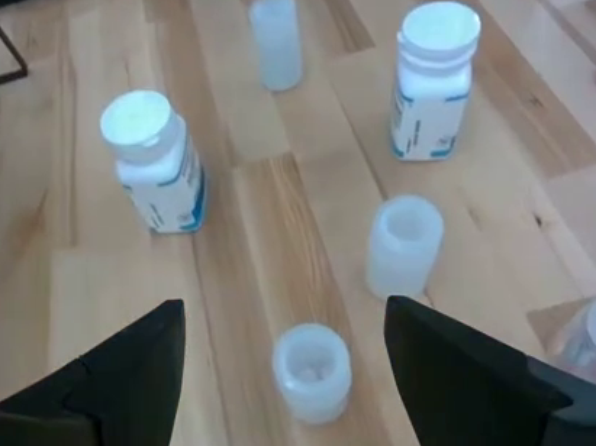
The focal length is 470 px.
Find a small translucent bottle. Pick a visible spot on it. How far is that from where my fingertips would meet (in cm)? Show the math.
Where the fingertips would meet: at (284, 320), depth ≈ 11.0 cm
Small translucent bottle: at (405, 239), depth ≈ 21.2 cm
Ahead = object depth - fingertip depth = 21.2 - 11.0 = 10.2 cm
Right of the fingertips ≈ 6.4 cm
Down from the fingertips ≈ -1.9 cm
Distance = sqrt(ahead^2 + right^2 + down^2) = sqrt(10.2^2 + 6.4^2 + (-1.9)^2) = 12.2 cm
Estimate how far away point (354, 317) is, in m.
0.257
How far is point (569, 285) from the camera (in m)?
0.245
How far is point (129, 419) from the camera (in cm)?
7.0
